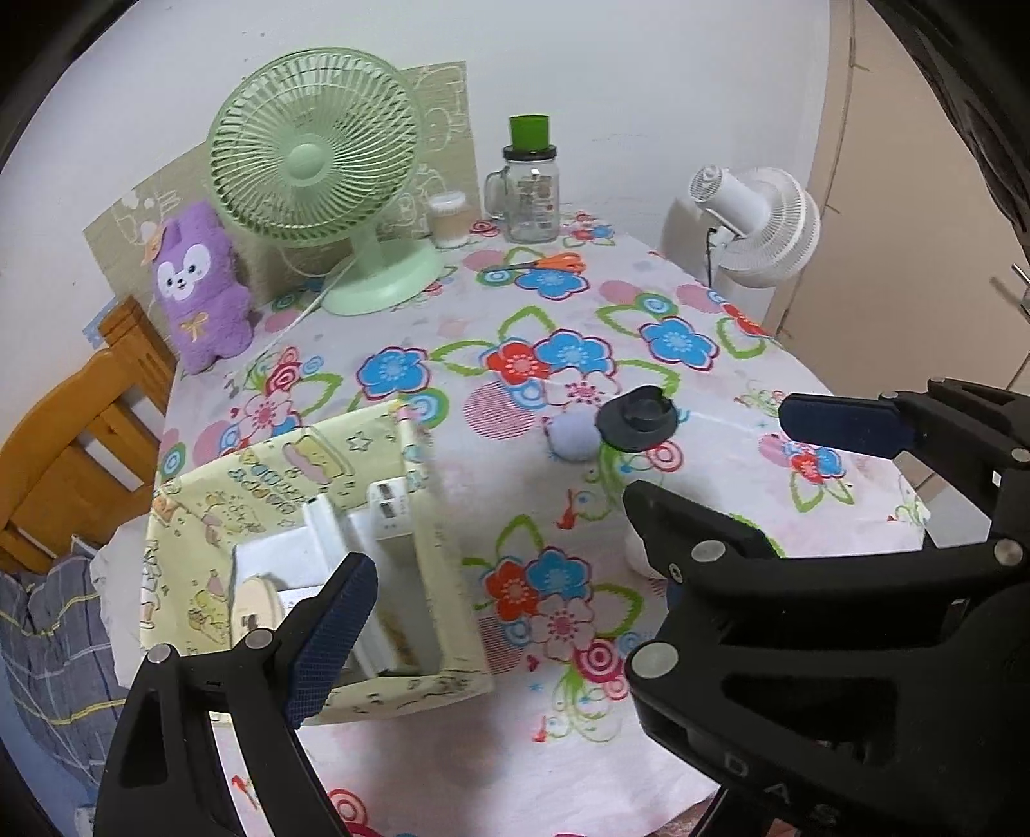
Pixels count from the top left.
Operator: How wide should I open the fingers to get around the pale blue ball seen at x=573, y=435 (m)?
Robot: Close to 0.040 m.
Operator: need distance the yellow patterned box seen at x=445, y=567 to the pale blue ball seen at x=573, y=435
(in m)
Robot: My estimate is 0.167 m.
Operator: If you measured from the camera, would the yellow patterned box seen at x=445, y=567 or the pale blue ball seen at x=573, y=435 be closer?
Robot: The yellow patterned box, it seems.
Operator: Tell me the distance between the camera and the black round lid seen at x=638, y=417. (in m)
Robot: Close to 0.296 m.
